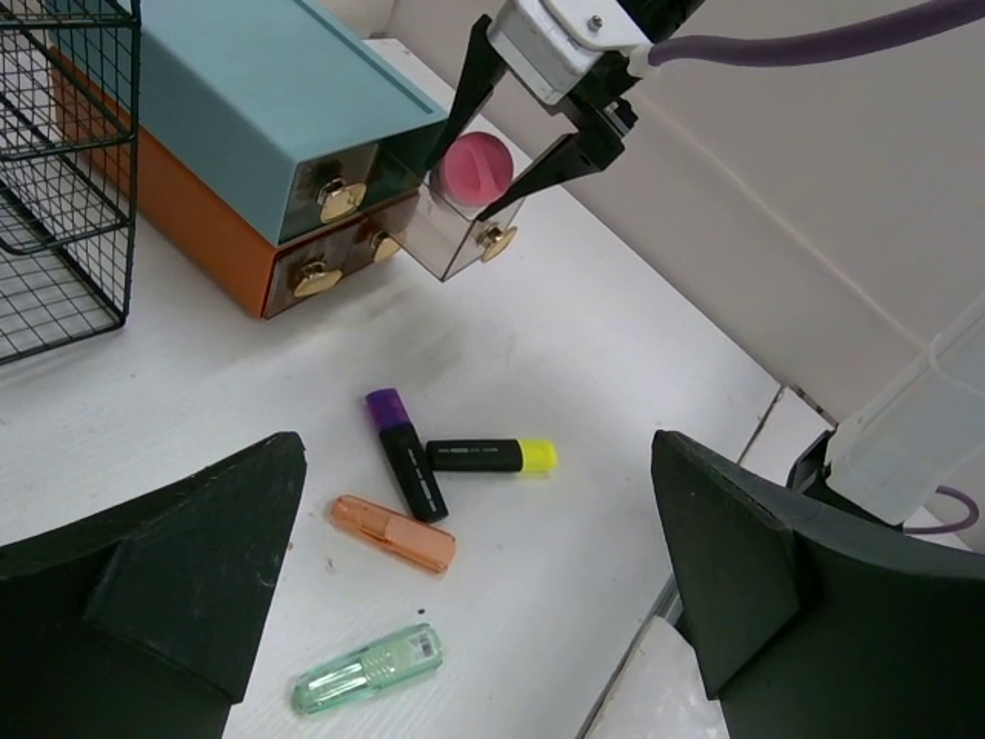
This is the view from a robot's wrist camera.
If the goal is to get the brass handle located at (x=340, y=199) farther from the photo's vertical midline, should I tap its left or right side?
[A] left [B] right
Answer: B
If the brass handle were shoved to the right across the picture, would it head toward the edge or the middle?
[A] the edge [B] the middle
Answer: B
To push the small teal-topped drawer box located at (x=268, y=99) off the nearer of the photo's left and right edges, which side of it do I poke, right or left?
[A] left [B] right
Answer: B
